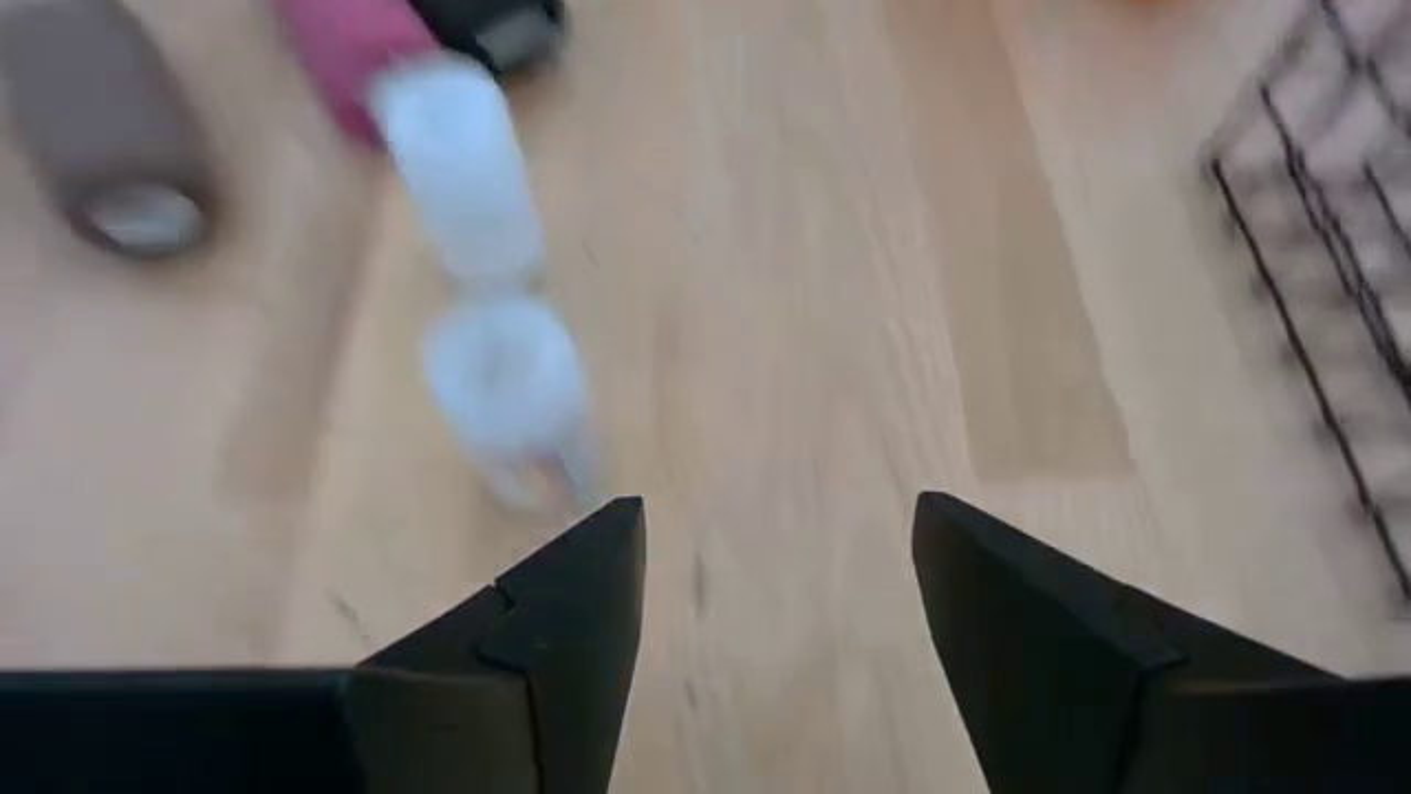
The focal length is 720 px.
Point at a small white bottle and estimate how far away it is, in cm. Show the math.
Pixel: (437, 102)
Edge pixels: (412, 197), (519, 149)
Size in pixels = √((519 - 412)² + (197 - 149)²) = 117 px
True size ≈ 3.1 cm
Distance = focal length × true size / size in pixels = 720 × 3.1 / 117 = 19.1 cm
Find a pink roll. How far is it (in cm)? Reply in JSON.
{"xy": [349, 34], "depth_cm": 22.6}
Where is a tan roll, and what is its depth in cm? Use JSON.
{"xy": [100, 111], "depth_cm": 20.8}
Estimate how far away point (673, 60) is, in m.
0.268
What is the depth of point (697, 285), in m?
0.224
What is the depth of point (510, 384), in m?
0.142
